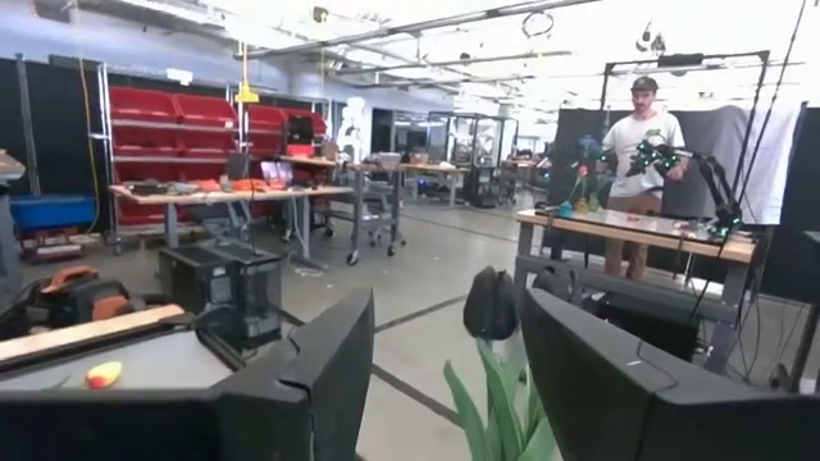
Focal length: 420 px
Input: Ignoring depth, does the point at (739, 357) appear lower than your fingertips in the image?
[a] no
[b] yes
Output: b
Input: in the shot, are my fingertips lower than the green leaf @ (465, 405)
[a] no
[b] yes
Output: a
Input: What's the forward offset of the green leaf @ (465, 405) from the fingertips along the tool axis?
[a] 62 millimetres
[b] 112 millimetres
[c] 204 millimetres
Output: b
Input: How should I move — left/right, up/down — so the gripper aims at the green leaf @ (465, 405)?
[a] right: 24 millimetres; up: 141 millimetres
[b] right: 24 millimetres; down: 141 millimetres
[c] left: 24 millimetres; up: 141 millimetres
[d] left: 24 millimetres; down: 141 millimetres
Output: b
